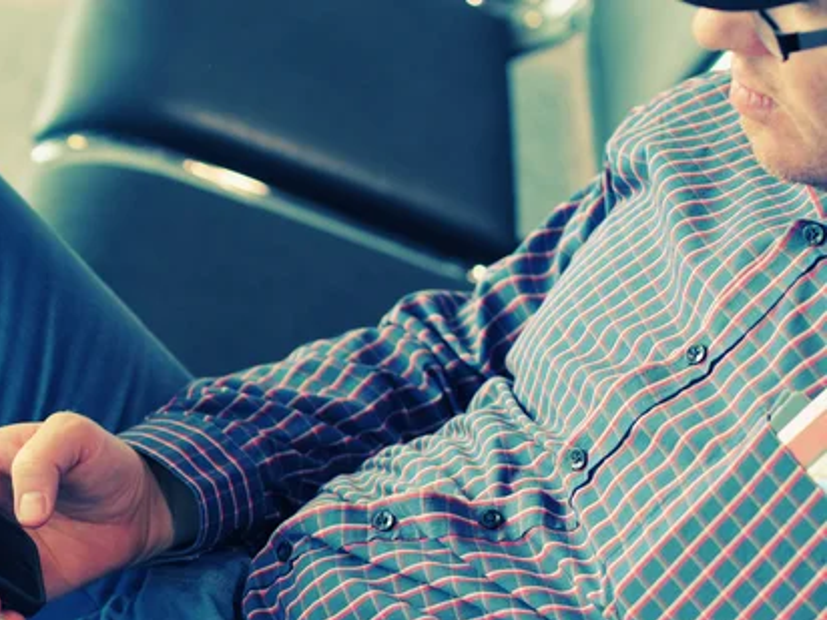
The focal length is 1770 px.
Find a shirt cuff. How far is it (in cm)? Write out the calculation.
Position in the image: (203, 476)
Endpoints: (163, 414), (237, 532)
Size in the image = √((237 - 163)² + (532 - 414)²) = 139 px
Actual size ≈ 7.2 cm
Distance from the camera = focal length × actual size / size in the image = 1770 × 7.2 / 139 = 91.7 cm
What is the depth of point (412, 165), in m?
1.246
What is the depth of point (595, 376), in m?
0.883
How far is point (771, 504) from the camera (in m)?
0.784
